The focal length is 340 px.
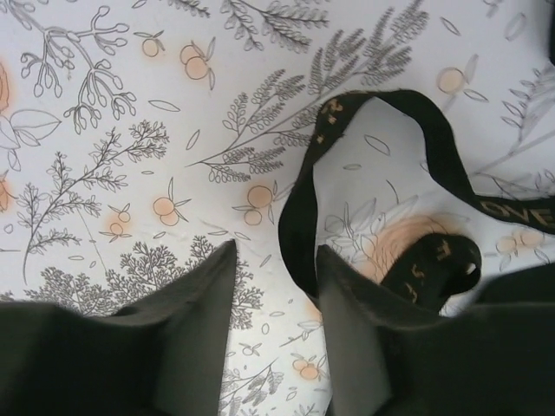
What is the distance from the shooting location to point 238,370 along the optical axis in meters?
0.197

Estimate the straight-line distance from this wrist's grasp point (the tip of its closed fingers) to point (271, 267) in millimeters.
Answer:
22

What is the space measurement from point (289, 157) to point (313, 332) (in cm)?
9.5

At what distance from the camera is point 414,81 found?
0.130 metres

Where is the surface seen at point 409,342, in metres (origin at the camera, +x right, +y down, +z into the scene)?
(0.018, 0.018, 0.046)

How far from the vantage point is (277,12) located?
0.127m

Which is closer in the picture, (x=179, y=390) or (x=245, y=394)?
(x=179, y=390)

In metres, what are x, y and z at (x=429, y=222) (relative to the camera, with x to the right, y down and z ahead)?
(0.066, 0.007, 0.150)

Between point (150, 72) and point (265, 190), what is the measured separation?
69 mm

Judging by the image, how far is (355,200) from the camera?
0.494ft

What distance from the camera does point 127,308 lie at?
0.251 feet

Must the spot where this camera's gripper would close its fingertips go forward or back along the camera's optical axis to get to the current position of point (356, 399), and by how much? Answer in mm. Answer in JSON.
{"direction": "back", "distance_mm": 75}

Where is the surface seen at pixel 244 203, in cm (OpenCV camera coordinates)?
(-1.6, -0.2, 15.8)

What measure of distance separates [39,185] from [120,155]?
0.164 ft

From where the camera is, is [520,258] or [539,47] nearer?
[539,47]

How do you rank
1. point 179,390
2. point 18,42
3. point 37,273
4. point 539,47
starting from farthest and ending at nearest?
point 37,273 > point 18,42 > point 539,47 > point 179,390

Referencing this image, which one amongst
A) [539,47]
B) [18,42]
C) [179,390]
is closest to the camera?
[179,390]

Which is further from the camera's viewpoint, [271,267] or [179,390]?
[271,267]

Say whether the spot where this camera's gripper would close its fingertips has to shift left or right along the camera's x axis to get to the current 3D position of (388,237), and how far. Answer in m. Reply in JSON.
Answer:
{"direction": "right", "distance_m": 0.052}

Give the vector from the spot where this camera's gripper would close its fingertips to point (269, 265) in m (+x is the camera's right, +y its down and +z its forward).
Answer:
(-0.003, 0.010, 0.019)

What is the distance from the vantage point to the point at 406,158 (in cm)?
14.1

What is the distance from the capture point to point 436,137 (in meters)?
0.134

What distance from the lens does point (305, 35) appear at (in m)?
0.129

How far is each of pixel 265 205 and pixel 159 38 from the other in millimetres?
82

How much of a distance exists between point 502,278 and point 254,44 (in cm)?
14.9

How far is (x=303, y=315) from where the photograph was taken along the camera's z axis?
177 millimetres
